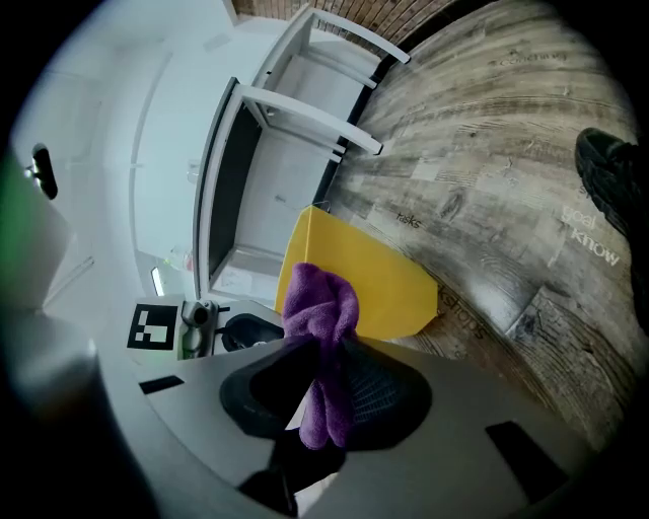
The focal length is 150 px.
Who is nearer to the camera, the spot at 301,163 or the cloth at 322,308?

the cloth at 322,308

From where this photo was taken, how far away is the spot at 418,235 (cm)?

about 36.2 cm

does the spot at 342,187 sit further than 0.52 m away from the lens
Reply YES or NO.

YES

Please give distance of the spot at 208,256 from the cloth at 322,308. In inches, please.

about 35.8 in

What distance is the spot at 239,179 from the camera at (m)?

about 0.981 m

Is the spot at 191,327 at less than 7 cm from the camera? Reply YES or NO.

NO

